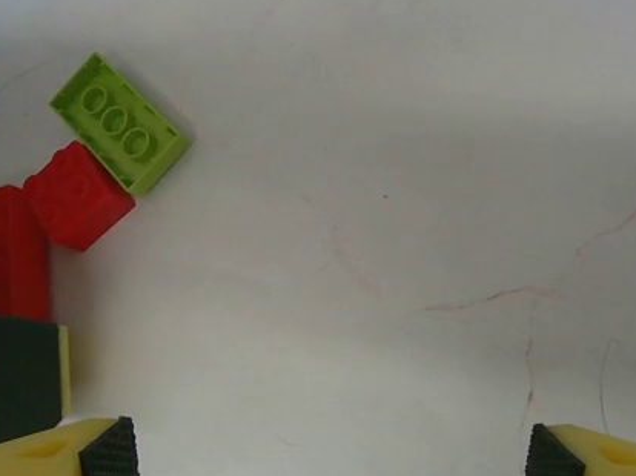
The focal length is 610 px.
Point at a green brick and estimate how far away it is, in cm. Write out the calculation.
Location: (123, 129)
Edge pixels: (92, 153), (144, 98)
Span in pixels = √((144 − 92)² + (153 − 98)²) = 76 px
Physical span ≈ 3.2 cm
Distance = focal length × physical span ÷ span in pixels = 610 × 3.2 ÷ 76 = 25.7 cm
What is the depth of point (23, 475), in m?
0.071
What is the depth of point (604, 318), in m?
0.193
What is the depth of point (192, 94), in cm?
25.8
